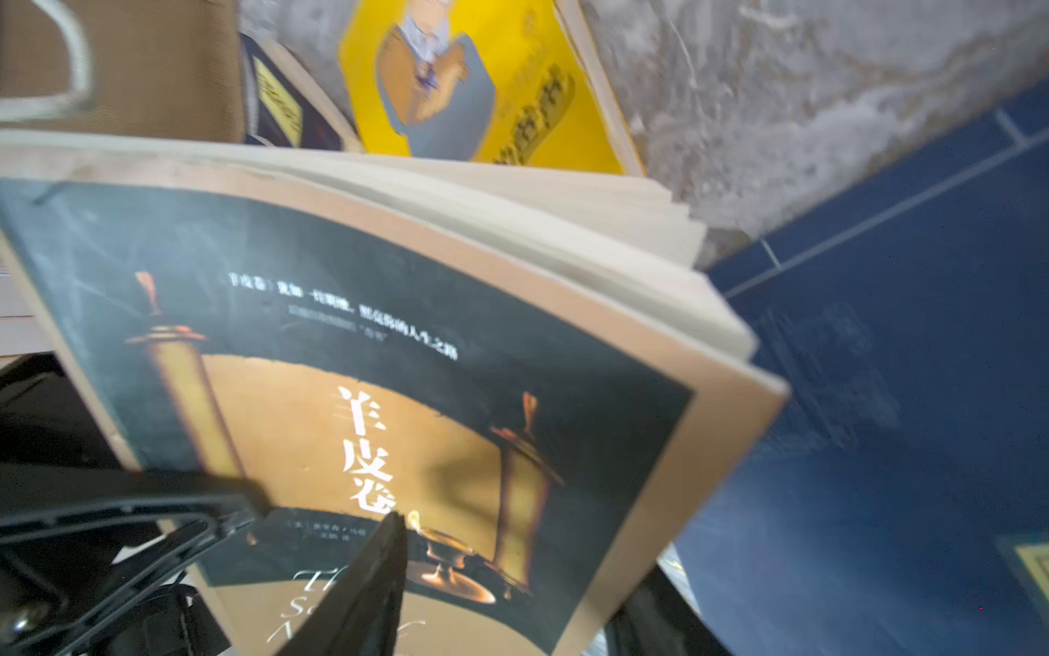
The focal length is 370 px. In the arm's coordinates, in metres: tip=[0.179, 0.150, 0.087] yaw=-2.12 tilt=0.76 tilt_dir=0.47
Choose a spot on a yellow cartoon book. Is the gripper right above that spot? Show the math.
Yellow cartoon book: pixel (475, 80)
Going straight down, the gripper lands at: (614, 446)
Error right in the picture ≈ -0.072 m
Error up in the picture ≈ 0.150 m
Picture right, in the arm's axes = (cos(yaw), sin(yaw)) = (cos(-2.12), sin(-2.12)) = (-0.522, -0.853)
Picture up, in the arm's axes = (-sin(yaw), cos(yaw)) = (0.853, -0.522)
Move = error right × picture right + error up × picture up = -0.072 × (-0.522, -0.853) + 0.150 × (0.853, -0.522) = (0.166, -0.017) m
Target = tip + move = (0.179, 0.150) + (0.166, -0.017) = (0.345, 0.133) m
Length of the move = √(0.166² + (-0.017)²) = 0.167 m
Lined up (within 0.02 m)? 0.167 ≥ 0.02, so no
